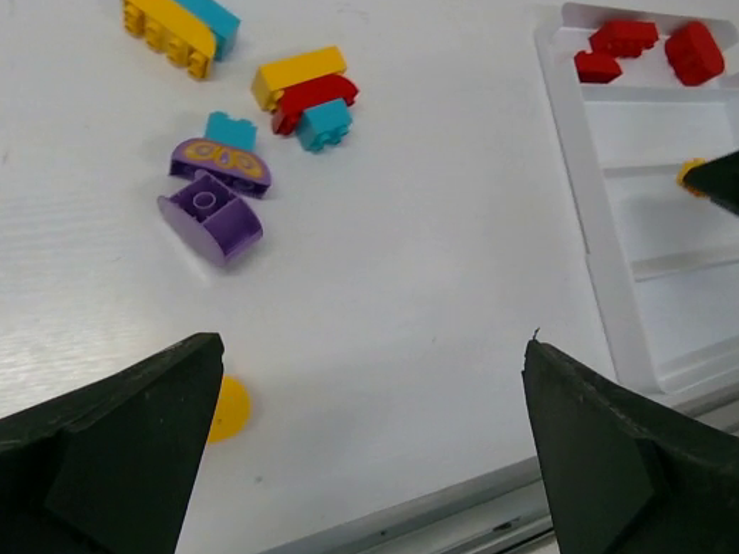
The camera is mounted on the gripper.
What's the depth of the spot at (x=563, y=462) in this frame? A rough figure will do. approx. 0.11 m
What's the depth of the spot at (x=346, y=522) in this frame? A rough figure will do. approx. 0.38 m
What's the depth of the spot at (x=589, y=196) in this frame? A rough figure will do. approx. 0.49 m
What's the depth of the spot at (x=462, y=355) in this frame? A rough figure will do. approx. 0.44 m
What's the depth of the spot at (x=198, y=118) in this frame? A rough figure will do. approx. 0.39 m
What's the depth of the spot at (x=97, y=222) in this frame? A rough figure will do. approx. 0.36 m
